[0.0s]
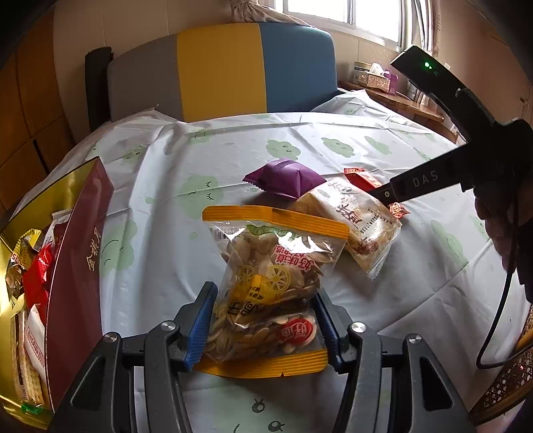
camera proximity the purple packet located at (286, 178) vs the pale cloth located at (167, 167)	The purple packet.
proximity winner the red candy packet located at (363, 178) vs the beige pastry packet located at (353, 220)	The beige pastry packet.
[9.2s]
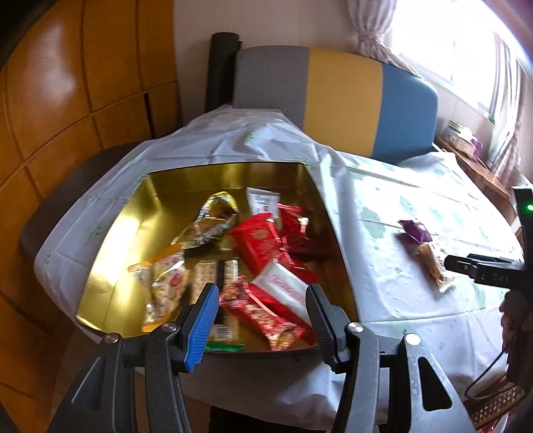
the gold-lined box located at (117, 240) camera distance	227 mm.
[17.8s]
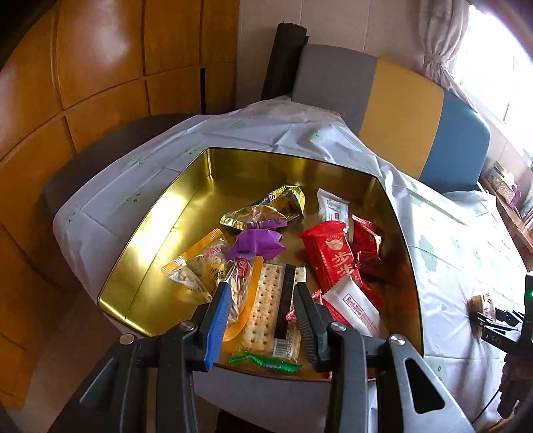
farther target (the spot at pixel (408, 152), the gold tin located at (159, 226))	The spot at pixel (408, 152).
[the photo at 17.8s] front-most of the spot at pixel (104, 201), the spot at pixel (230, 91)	The spot at pixel (104, 201).
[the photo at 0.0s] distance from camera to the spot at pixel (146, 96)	642 mm.
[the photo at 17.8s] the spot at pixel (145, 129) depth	504 mm.
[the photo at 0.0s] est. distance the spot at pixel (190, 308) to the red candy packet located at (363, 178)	190 mm.
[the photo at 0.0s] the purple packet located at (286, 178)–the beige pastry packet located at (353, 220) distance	63 mm.
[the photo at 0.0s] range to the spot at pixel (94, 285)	109 mm.
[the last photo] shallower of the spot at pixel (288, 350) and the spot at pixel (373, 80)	The spot at pixel (288, 350).
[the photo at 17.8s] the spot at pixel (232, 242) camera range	230 mm.
